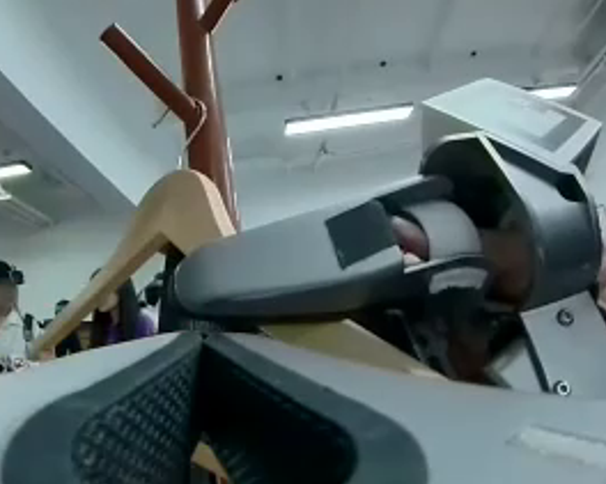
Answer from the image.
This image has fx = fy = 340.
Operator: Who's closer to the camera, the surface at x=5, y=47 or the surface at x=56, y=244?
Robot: The surface at x=5, y=47, I think.
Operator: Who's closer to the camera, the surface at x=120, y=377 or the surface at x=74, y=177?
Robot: The surface at x=120, y=377, I think.
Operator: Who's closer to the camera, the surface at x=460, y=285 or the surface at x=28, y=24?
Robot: The surface at x=460, y=285, I think.
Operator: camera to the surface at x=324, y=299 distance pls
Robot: Estimated at 10.1 cm.
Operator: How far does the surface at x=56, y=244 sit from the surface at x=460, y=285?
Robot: About 466.7 cm apart.
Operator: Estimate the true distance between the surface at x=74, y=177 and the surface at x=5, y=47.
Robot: Roughly 92.8 cm.
